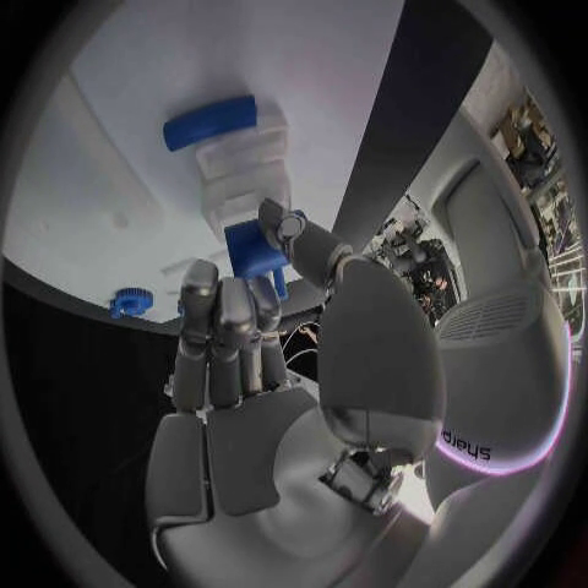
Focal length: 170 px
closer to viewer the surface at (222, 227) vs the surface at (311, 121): surface at (311, 121)
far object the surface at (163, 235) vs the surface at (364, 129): surface at (163, 235)
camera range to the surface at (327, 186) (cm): 14.1
